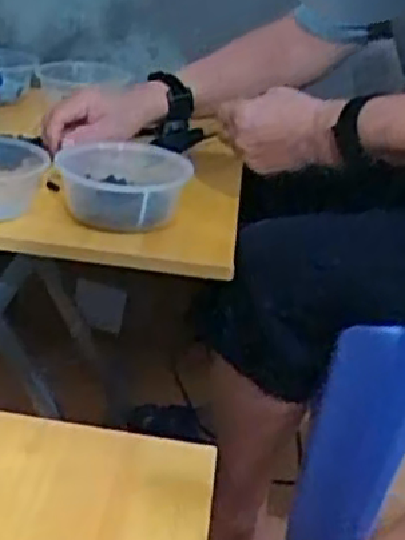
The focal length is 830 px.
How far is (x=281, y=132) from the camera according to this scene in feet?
2.520

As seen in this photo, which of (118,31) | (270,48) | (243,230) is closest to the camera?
(243,230)

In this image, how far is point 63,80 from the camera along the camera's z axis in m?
1.129

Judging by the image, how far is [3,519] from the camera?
0.455m

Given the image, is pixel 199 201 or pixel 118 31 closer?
pixel 199 201

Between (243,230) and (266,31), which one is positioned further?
(266,31)

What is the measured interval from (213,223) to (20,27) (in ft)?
2.508

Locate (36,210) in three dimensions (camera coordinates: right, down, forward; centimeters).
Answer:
(-16.7, -6.0, 82.8)

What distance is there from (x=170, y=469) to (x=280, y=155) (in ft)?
1.189

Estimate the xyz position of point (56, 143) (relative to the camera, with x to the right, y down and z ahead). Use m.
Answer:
(-0.162, -0.140, 0.912)

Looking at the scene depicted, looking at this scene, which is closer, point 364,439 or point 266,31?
point 364,439

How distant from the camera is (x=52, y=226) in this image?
0.795m

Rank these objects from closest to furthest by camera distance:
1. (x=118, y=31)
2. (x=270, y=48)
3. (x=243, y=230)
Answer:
1. (x=243, y=230)
2. (x=270, y=48)
3. (x=118, y=31)

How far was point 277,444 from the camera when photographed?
1101mm

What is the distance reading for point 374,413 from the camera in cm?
87.1

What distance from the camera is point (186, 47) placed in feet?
4.863

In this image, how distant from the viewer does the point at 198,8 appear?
144.5 centimetres

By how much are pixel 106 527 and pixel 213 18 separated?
1172mm

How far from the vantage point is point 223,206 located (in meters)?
0.893

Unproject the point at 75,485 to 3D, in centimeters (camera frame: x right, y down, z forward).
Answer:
(-7.6, 12.9, 49.1)

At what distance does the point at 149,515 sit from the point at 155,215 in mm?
429

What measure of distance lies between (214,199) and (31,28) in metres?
0.735

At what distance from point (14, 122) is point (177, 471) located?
640 mm
